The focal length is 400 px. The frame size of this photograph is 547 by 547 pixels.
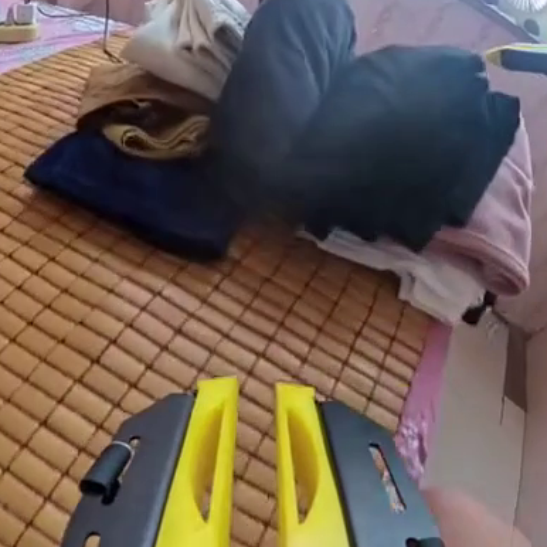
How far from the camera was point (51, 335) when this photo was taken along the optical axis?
364mm

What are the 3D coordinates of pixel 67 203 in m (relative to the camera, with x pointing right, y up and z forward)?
(-0.265, 0.103, 0.488)

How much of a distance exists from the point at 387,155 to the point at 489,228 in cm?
17.9

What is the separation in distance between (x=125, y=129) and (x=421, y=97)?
36.0cm

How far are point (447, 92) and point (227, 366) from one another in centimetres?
43.2

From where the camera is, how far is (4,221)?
44.0 centimetres

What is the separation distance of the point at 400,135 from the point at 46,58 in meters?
0.784

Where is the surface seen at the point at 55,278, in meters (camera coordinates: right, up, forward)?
(-0.240, 0.005, 0.410)

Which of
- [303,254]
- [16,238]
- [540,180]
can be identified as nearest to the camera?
[16,238]

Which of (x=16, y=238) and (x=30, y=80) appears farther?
(x=30, y=80)

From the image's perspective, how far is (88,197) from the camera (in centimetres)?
45.0

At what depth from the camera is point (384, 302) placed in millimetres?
544

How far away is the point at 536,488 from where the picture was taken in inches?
42.16

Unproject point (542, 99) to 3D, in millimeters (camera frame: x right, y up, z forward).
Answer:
(919, 666, 1193)

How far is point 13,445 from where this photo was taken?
28.0cm

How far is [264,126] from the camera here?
1.535 ft

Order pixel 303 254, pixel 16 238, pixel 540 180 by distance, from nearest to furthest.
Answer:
pixel 16 238 < pixel 303 254 < pixel 540 180

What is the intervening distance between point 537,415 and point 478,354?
13.83 inches

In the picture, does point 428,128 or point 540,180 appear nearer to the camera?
point 428,128

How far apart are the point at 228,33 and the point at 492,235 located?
0.436 meters

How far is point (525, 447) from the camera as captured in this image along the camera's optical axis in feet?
4.151

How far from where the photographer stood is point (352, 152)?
450 mm
